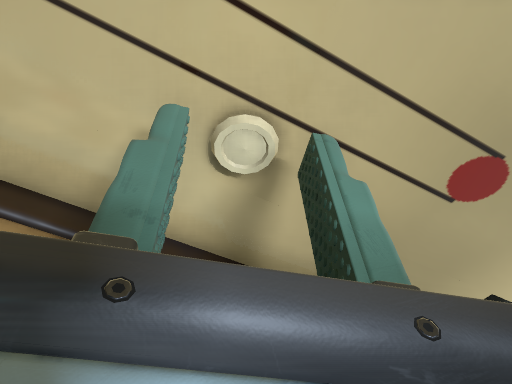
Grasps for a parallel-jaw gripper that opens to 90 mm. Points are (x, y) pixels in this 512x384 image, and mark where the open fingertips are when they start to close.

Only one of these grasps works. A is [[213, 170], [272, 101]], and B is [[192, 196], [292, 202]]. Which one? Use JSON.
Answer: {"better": "A", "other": "misses"}

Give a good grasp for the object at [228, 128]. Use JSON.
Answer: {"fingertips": [[186, 138], [300, 141]]}

